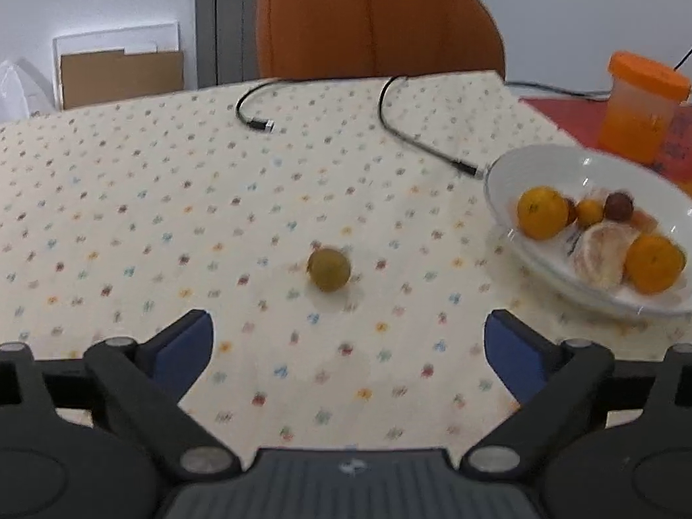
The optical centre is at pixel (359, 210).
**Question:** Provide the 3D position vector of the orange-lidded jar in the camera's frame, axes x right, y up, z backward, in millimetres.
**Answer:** [306, 115, -431]

